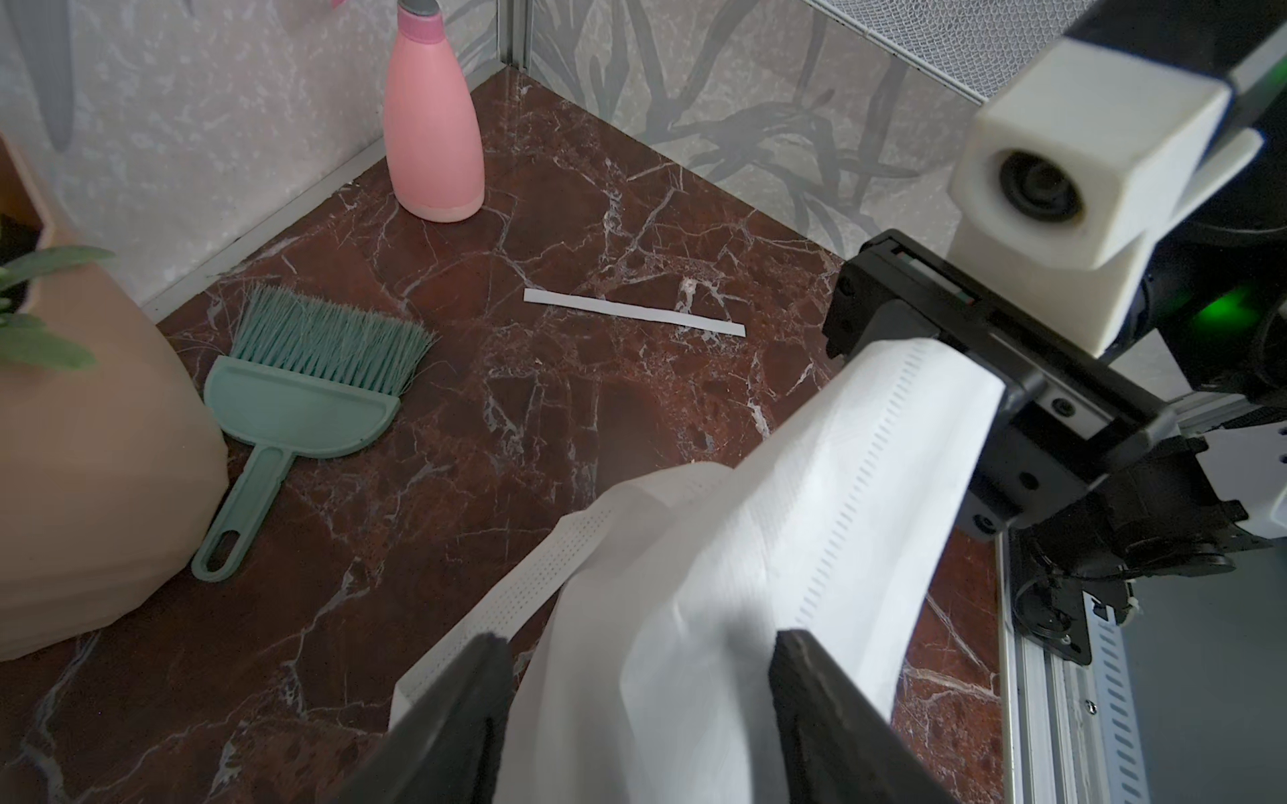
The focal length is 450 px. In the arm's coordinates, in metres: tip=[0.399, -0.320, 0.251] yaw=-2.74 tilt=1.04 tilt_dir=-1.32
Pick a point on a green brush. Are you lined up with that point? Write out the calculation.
Green brush: pixel (315, 375)
Spot straight below the gripper: (552, 681)
Offset right in the picture ≈ -0.191 m
Offset up in the picture ≈ 0.181 m
Picture right, in the arm's axes = (cos(yaw), sin(yaw)) = (cos(-2.74), sin(-2.74)) = (-0.920, -0.391)
Picture up, in the arm's axes = (-sin(yaw), cos(yaw)) = (0.391, -0.920)
Move = offset right × picture right + offset up × picture up = -0.191 × (-0.920, -0.391) + 0.181 × (0.391, -0.920) = (0.246, -0.092) m
Goal = tip + move = (0.399, -0.320) + (0.246, -0.092) = (0.645, -0.412) m
Length of the move = √(0.246² + (-0.092)²) = 0.263 m
Lined up (within 0.02 m)? 0.263 ≥ 0.02, so no
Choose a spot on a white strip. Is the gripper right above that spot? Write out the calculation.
White strip: pixel (627, 311)
Spot straight below the gripper: (552, 681)
Offset right in the picture ≈ 0.044 m
Offset up in the picture ≈ 0.298 m
Picture right, in the arm's axes = (cos(yaw), sin(yaw)) = (cos(-2.74), sin(-2.74)) = (-0.920, -0.391)
Picture up, in the arm's axes = (-sin(yaw), cos(yaw)) = (0.391, -0.920)
Move = offset right × picture right + offset up × picture up = 0.044 × (-0.920, -0.391) + 0.298 × (0.391, -0.920) = (0.076, -0.291) m
Goal = tip + move = (0.399, -0.320) + (0.076, -0.291) = (0.475, -0.611) m
Length of the move = √(0.076² + (-0.291)²) = 0.301 m
Lined up (within 0.02 m)? 0.301 ≥ 0.02, so no
